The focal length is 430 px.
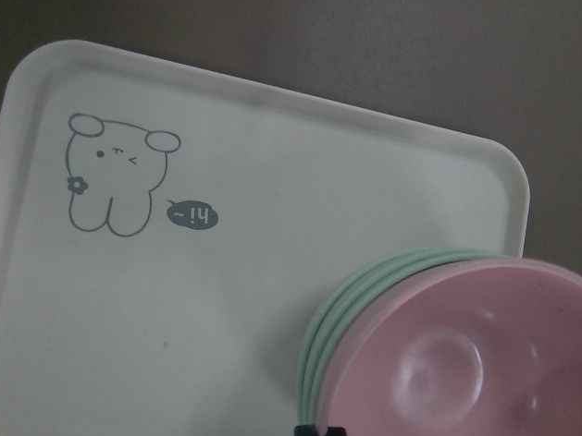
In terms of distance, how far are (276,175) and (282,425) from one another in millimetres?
143

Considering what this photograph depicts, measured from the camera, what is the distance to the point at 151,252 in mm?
235

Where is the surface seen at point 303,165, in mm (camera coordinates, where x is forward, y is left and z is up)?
(253, -7, 31)

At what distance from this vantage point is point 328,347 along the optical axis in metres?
0.188

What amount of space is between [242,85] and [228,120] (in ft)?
0.070

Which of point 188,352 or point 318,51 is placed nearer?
point 188,352

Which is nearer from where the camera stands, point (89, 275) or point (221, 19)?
point (89, 275)

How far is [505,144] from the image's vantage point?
0.923 feet

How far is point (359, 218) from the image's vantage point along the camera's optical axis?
0.258 m

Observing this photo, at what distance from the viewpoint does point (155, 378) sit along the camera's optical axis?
23.2 cm

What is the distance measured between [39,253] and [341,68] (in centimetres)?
19.9

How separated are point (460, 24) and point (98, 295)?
0.897 feet

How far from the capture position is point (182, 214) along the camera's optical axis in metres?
0.239

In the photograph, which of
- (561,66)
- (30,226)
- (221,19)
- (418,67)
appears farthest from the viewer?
(561,66)

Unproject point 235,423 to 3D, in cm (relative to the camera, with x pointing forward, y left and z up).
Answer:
(23.9, 3.1, -11.5)

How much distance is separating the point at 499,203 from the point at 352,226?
0.099 metres

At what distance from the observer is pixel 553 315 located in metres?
0.193

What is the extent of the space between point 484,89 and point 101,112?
0.768 feet

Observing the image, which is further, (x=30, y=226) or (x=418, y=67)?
(x=418, y=67)

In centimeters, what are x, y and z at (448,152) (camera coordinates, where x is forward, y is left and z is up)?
(27.1, -9.9, 4.1)

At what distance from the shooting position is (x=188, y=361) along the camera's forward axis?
0.773 feet

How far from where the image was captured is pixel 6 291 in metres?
0.219

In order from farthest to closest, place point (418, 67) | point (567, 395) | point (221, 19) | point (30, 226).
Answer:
point (418, 67) > point (221, 19) > point (30, 226) > point (567, 395)
